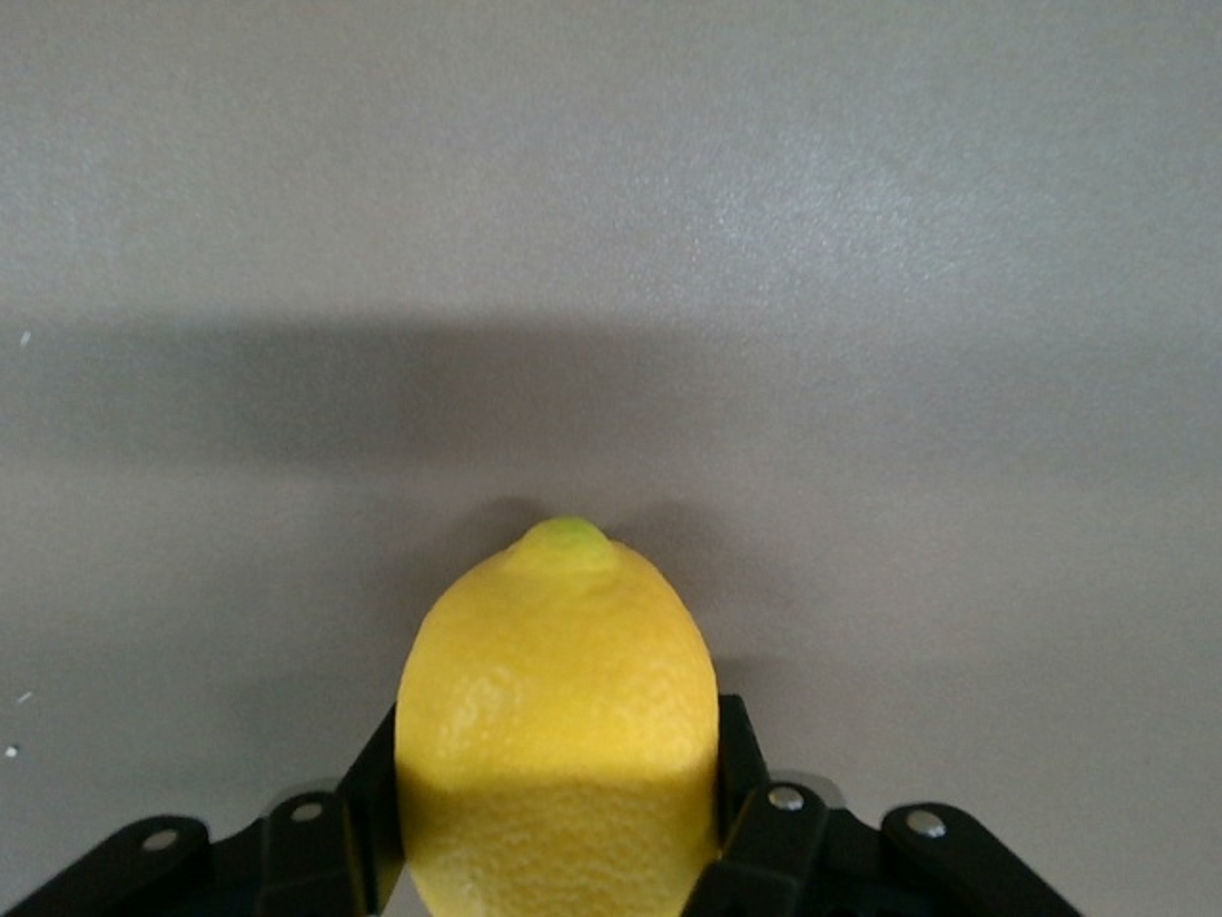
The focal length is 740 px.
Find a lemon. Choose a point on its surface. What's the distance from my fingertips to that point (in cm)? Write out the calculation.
Where the fingertips would meet: pixel (567, 730), depth ≈ 16.4 cm
Lemon: pixel (558, 715), depth ≈ 11.2 cm
Ahead = object depth − fingertip depth = 11.2 − 16.4 = -5.2 cm
Right of the fingertips ≈ 0.2 cm
Down from the fingertips ≈ -2.1 cm
Straight-line distance = √(ahead² + right² + down²) = √((-5.2)² + 0.2² + (-2.1)²) = 5.6 cm
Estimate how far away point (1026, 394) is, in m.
0.155
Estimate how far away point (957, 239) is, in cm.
14.9
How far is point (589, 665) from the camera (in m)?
0.116
